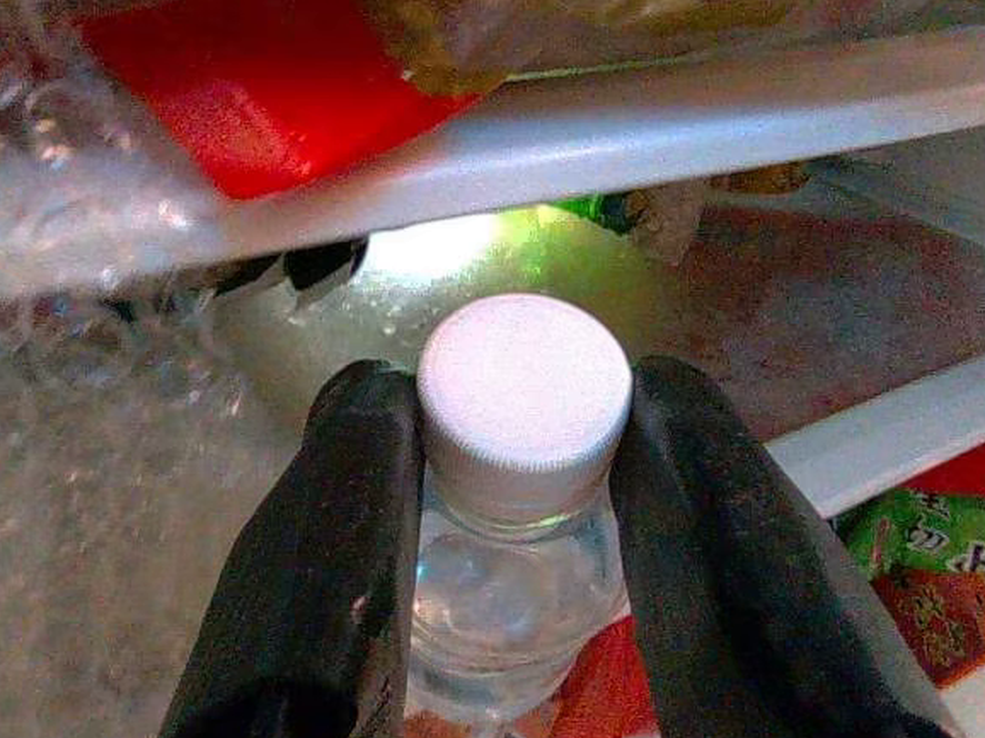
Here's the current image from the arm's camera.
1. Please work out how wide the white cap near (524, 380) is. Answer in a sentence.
The real width of the white cap near (524, 380) is roughly 2.6 cm.
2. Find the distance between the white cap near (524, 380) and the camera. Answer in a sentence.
The camera sees the white cap near (524, 380) at a depth of 9.0 cm.
